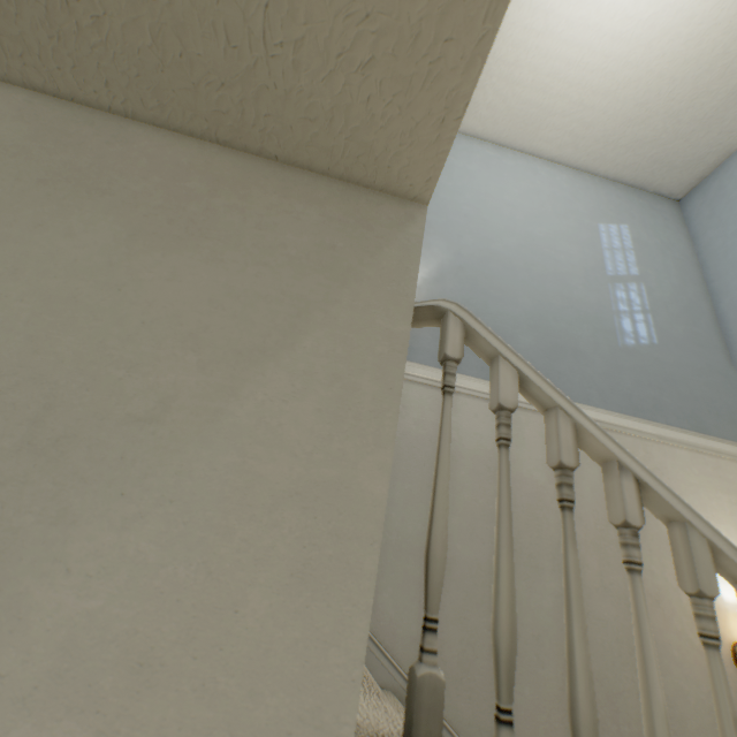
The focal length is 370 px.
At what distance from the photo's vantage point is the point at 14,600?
471 mm

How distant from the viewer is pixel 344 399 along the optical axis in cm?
68

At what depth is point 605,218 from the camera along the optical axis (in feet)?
10.4

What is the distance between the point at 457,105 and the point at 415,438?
5.01 ft

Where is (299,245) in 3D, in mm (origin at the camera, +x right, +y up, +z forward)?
(-151, 271, 814)

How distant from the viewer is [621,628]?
5.75ft

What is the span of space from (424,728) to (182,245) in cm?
91

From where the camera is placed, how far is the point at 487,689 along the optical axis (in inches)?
60.9

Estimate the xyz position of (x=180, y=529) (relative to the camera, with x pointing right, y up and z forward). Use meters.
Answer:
(-0.28, -0.24, 0.54)

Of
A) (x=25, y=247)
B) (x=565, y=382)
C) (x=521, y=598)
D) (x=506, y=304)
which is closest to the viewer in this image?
(x=25, y=247)

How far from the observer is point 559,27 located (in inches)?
102

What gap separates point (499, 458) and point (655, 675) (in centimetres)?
40

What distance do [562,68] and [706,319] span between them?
2.21 m

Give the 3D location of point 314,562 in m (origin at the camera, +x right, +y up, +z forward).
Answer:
(-0.08, -0.29, 0.55)

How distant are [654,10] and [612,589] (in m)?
3.58

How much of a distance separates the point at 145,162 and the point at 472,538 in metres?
1.91

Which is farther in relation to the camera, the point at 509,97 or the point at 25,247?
the point at 509,97

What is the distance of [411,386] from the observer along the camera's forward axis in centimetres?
210

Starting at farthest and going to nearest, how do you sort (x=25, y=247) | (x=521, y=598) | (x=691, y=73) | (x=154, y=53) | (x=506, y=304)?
(x=691, y=73) → (x=506, y=304) → (x=521, y=598) → (x=154, y=53) → (x=25, y=247)

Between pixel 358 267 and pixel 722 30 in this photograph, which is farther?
pixel 722 30

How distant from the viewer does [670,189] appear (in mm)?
3426

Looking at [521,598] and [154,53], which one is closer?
[154,53]

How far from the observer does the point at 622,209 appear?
129 inches
